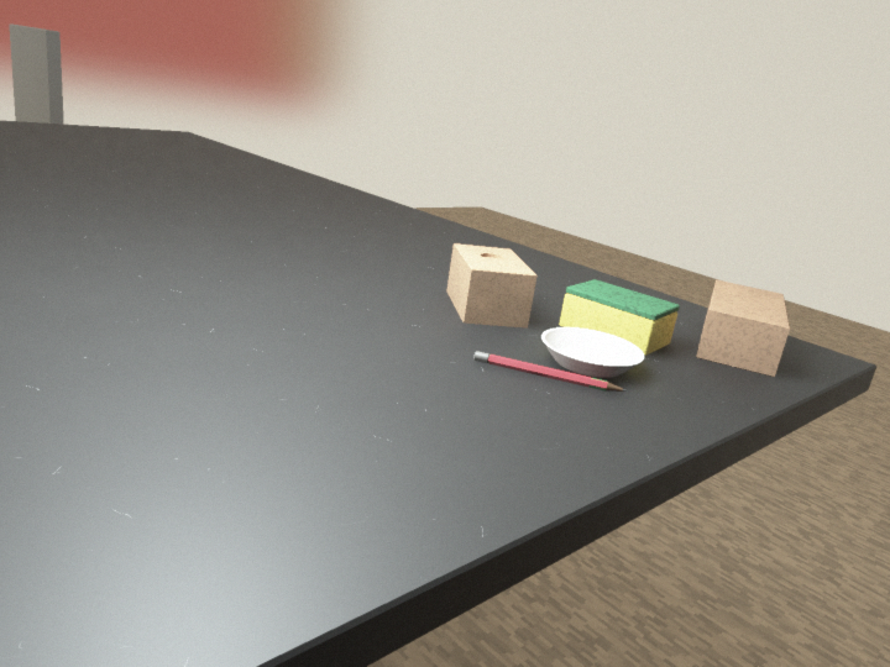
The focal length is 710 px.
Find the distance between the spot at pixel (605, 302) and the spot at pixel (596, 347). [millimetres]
50 millimeters
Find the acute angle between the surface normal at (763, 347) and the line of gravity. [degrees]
90°
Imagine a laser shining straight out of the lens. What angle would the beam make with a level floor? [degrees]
19°
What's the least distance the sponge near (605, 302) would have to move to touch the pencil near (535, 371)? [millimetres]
102 millimeters
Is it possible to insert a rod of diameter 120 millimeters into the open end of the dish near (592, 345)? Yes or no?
no
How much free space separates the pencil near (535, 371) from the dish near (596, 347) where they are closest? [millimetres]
11 millimeters
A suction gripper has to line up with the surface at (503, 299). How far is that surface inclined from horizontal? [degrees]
90°
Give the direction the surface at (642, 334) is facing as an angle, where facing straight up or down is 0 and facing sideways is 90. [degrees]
90°
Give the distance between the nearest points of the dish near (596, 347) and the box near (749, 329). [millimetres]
79 millimeters
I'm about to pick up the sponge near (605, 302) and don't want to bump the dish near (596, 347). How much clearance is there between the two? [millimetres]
21 millimeters
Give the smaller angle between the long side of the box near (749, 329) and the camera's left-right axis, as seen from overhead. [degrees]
67°
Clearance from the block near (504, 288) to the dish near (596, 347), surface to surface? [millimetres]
44 millimeters
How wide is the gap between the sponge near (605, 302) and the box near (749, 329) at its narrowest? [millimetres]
26 millimeters
